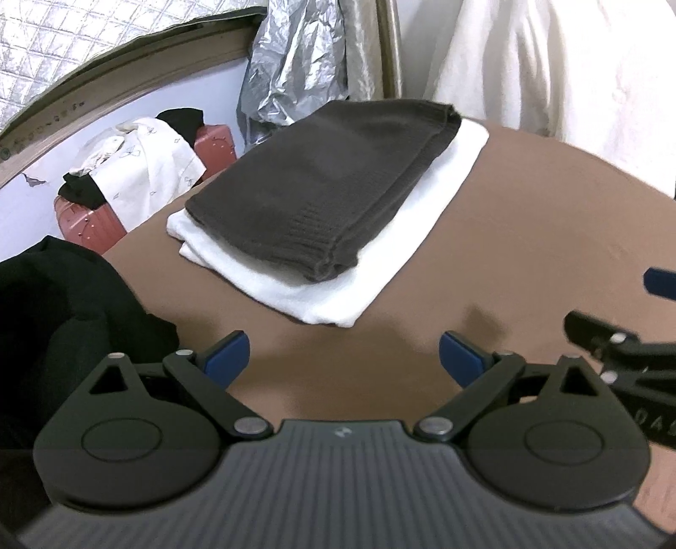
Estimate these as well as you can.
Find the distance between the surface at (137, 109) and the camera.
748mm
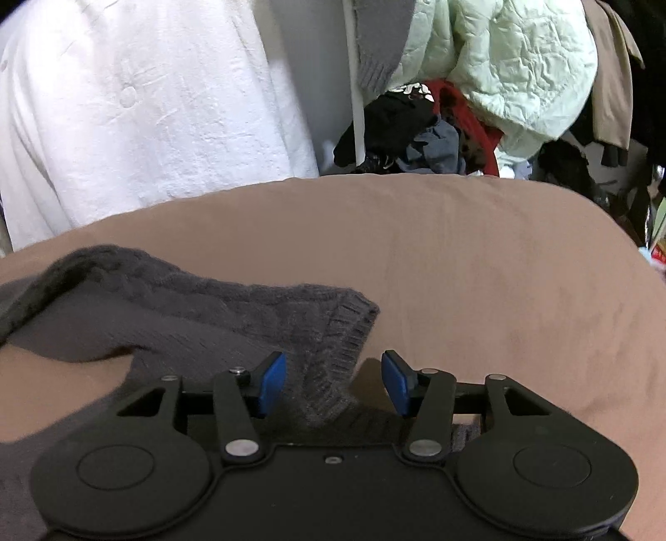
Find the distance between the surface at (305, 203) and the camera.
298mm
